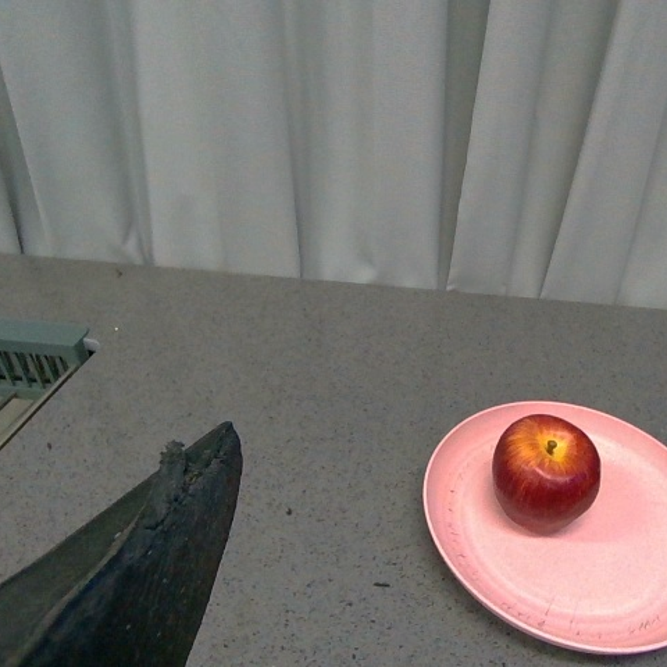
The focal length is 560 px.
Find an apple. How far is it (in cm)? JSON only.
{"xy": [545, 464], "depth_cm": 39.1}
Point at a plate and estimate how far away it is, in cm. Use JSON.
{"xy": [631, 577], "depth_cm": 39.3}
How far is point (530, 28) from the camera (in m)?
0.57
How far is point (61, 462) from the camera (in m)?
0.46
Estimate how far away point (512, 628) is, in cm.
36.2
